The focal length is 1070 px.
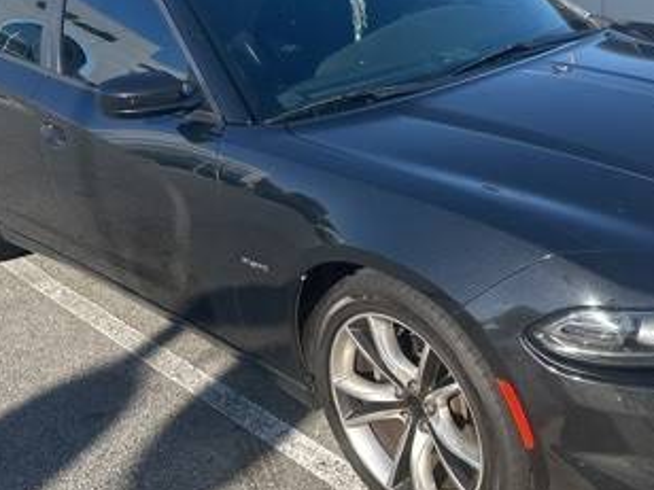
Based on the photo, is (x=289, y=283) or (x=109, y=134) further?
(x=109, y=134)

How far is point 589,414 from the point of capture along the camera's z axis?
2.33 m

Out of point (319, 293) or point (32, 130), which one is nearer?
point (319, 293)

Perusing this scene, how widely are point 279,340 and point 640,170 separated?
1.19m

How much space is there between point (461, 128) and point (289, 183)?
1.67ft

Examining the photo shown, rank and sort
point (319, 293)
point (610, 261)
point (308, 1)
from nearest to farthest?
point (610, 261)
point (319, 293)
point (308, 1)

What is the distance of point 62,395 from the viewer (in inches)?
159

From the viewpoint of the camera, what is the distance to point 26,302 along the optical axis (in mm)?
4920

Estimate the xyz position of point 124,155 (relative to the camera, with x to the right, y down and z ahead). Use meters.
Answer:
(-0.68, -0.30, 3.66)

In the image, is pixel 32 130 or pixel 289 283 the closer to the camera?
pixel 289 283

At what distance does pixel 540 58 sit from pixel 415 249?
1235 millimetres

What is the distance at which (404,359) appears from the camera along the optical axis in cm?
284

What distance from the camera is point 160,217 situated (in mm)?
3569

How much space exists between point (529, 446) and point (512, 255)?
450mm

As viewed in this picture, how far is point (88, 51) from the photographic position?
3934 mm

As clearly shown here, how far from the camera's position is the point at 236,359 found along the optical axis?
381 centimetres

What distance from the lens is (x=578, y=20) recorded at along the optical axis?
3.99m

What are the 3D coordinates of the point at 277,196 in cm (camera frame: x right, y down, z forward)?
(-14, -14, 302)

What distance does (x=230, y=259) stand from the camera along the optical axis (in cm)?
328

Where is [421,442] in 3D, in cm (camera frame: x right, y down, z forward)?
(26, 53, 288)

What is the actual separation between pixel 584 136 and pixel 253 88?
1.05 meters

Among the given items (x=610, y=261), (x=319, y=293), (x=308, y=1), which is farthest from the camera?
(x=308, y=1)

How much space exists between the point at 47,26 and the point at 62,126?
0.49m
